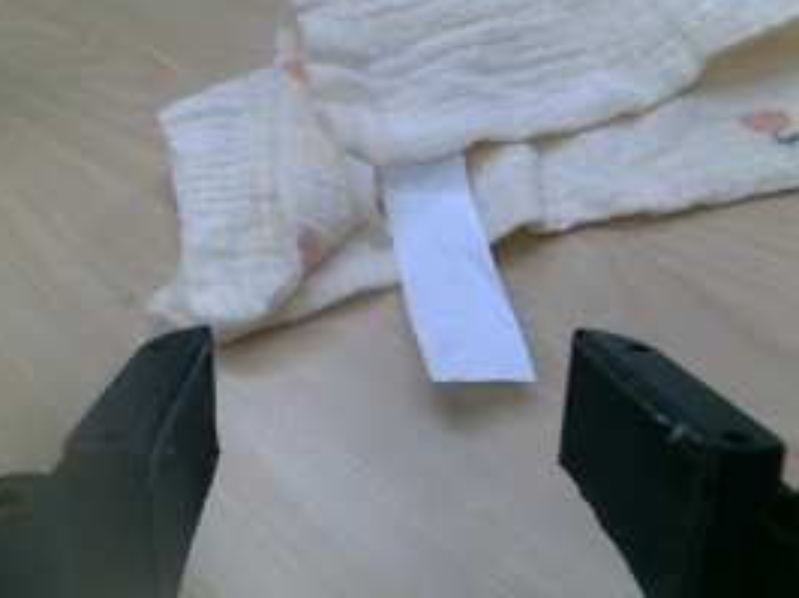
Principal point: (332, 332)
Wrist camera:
Query: camera frame is x forward, y left, z up. where is the white printed care label, in centimetres?
Result: (18.2, -3.7, 0.0)
